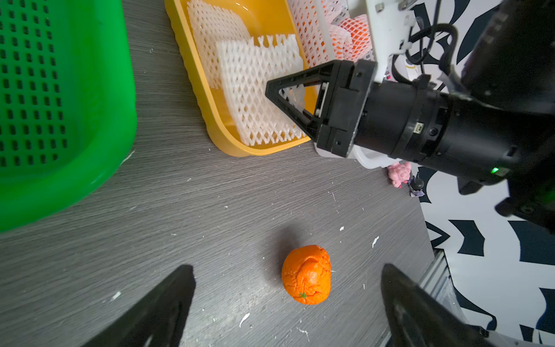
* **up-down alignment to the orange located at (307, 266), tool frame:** Down: 0.116 meters.
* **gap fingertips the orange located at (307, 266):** 0.152 meters.
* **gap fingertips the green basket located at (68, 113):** 0.227 meters.
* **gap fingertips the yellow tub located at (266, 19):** 0.332 meters.
